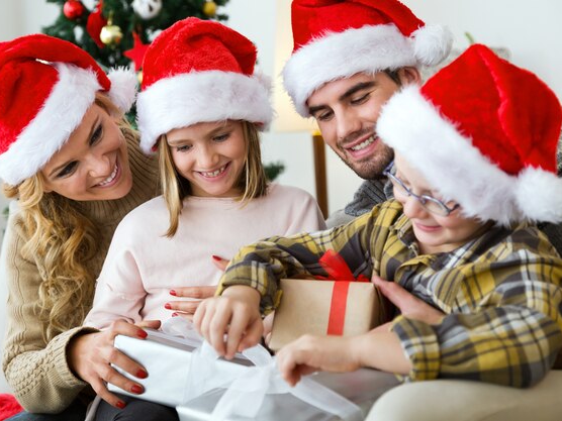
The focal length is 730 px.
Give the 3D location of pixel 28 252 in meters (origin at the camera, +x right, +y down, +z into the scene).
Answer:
(-0.62, 0.10, 1.78)

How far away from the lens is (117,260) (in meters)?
1.65

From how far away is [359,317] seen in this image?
118 centimetres

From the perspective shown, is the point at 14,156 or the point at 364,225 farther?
the point at 14,156

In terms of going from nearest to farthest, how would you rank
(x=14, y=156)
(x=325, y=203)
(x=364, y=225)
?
(x=364, y=225)
(x=14, y=156)
(x=325, y=203)

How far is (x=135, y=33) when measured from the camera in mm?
2766

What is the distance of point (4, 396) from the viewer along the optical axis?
5.96ft

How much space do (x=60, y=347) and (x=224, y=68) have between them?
2.32 ft

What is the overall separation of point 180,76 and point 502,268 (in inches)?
34.5

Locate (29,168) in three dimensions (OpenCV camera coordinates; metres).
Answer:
(-0.57, -0.10, 1.66)

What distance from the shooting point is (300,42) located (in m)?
1.80

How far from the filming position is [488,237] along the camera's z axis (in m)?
1.17

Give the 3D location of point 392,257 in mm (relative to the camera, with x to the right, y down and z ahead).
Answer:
(200, 85, 1308)

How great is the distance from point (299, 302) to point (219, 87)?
0.61 meters

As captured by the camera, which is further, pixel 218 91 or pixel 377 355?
pixel 218 91

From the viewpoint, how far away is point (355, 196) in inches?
75.3

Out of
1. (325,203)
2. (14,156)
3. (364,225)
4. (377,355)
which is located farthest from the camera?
(325,203)

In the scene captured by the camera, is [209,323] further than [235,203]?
No

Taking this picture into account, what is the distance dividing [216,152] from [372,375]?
0.73 meters

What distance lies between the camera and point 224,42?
5.66 ft

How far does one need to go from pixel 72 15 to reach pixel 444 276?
2.21 metres

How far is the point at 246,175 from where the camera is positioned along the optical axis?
5.64ft

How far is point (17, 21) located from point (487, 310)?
3.93 metres
